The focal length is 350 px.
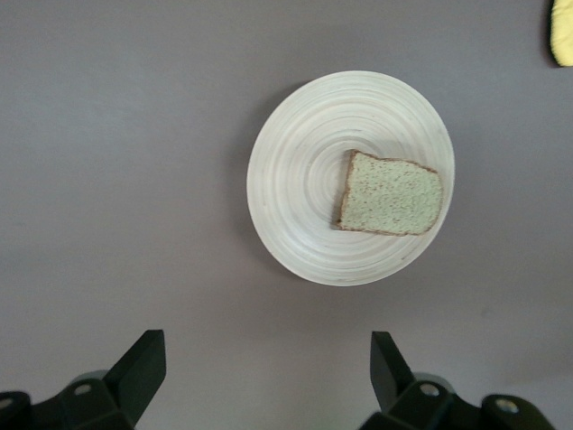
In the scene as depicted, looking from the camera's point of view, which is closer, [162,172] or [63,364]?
[162,172]

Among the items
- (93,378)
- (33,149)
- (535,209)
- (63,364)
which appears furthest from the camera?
(535,209)

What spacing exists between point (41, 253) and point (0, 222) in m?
0.06

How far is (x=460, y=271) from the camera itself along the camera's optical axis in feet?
1.98

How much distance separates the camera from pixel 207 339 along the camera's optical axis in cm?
55.0

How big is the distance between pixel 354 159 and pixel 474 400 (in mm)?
554

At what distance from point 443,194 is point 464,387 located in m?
0.41

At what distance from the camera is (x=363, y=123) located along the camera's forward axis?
494mm

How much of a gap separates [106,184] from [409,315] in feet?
1.72

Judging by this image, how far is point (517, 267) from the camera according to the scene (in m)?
0.62

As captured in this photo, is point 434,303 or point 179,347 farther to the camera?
point 434,303

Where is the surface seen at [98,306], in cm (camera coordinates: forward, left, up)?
(50.9, 27.4, -13.4)

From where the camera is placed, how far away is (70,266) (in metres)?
0.49

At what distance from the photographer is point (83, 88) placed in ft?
1.45

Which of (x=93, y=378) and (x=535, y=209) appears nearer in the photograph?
(x=93, y=378)

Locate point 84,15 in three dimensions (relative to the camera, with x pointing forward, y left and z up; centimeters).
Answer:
(42.4, 24.3, 24.0)

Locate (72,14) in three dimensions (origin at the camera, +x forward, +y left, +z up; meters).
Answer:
(0.422, 0.256, 0.240)

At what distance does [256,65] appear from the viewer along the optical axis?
472 millimetres

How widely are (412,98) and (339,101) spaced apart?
100 mm

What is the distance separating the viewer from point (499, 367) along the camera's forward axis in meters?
0.67

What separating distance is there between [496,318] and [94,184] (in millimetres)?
710

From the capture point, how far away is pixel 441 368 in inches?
25.38

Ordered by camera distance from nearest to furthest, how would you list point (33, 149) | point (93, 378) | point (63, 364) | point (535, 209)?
point (93, 378) < point (33, 149) < point (63, 364) < point (535, 209)
